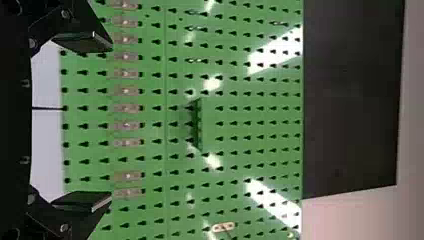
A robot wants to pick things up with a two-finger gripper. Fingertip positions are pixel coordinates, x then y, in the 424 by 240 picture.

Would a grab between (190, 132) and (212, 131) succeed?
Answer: Yes

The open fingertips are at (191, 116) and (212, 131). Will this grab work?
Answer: Yes

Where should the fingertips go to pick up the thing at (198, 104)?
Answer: [[192, 126], [210, 124]]

